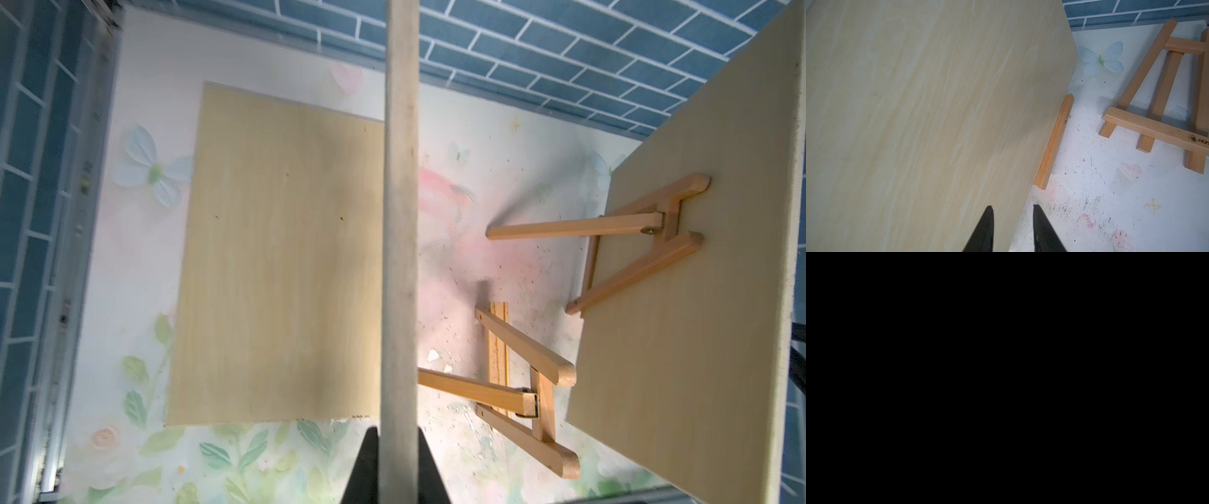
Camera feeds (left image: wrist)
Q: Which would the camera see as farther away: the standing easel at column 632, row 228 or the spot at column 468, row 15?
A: The spot at column 468, row 15, it's more distant.
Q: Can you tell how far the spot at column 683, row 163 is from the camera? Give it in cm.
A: 34.4 cm from the camera.
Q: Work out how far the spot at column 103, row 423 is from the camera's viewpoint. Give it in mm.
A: Its depth is about 357 mm.
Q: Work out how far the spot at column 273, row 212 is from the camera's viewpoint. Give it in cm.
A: Depth: 42.7 cm.
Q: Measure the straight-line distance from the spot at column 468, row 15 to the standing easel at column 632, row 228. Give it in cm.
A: Somewhere around 37.1 cm.
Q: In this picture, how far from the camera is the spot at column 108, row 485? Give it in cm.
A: That's 35.4 cm.
